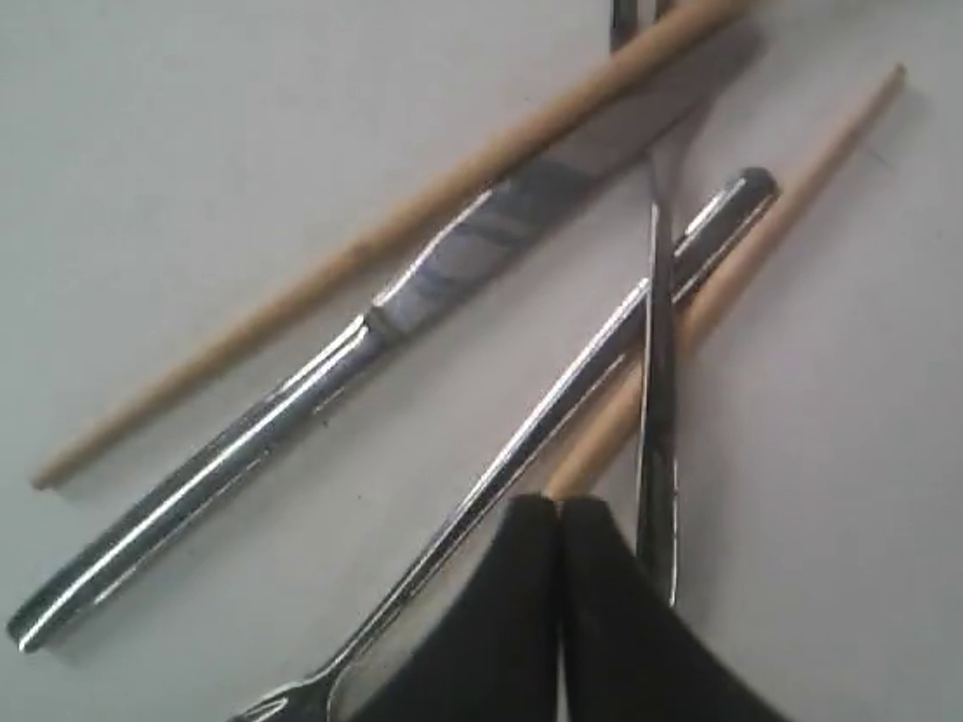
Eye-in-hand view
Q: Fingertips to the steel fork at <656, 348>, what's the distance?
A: 91 mm
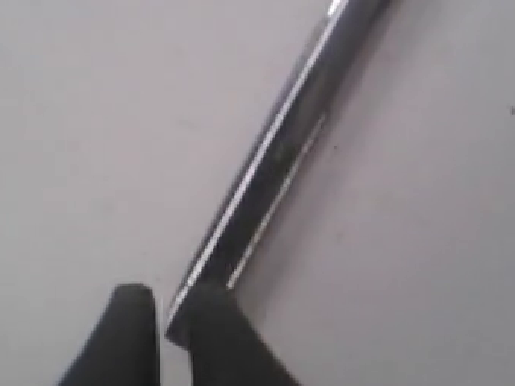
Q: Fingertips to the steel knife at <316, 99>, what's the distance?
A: 73 mm
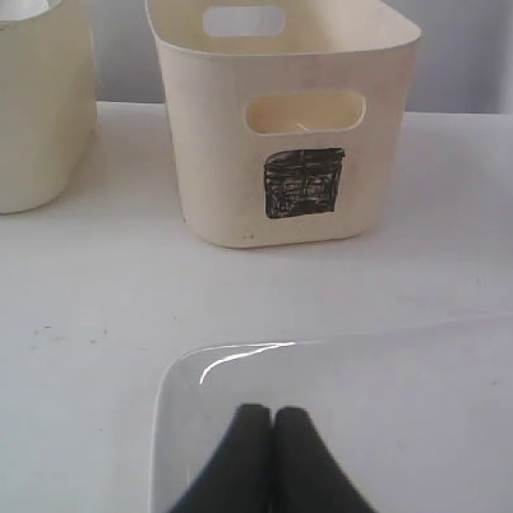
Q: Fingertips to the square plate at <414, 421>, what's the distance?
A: 238 mm
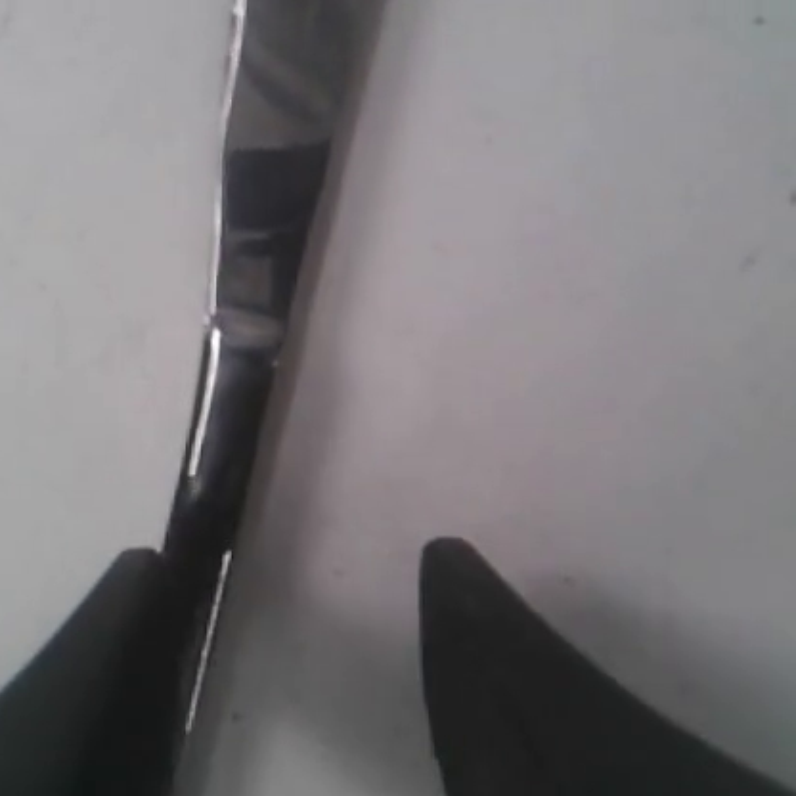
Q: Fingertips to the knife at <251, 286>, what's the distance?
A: 51 mm
